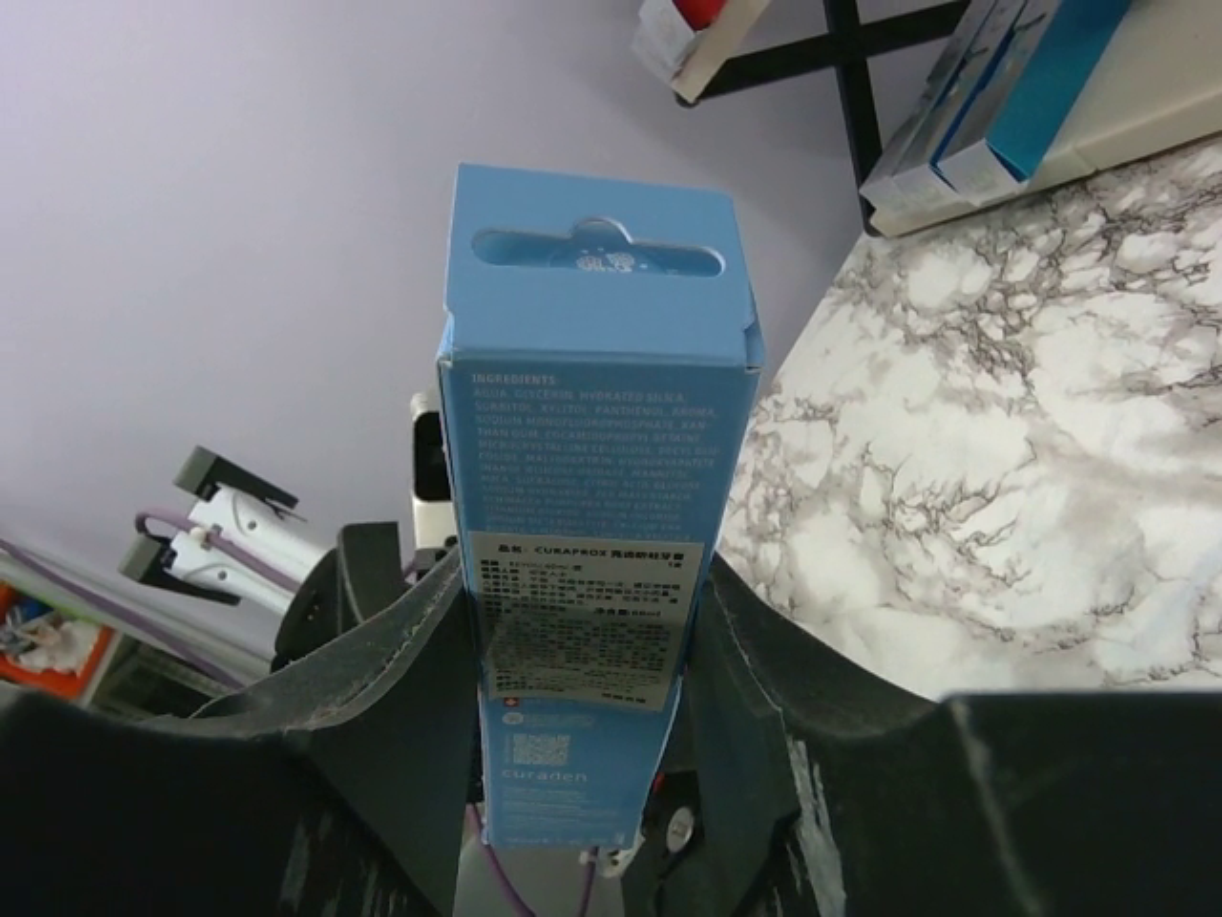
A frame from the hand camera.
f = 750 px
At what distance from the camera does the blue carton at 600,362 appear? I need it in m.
approx. 0.081 m
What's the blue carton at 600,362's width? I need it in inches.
approx. 1.4 in
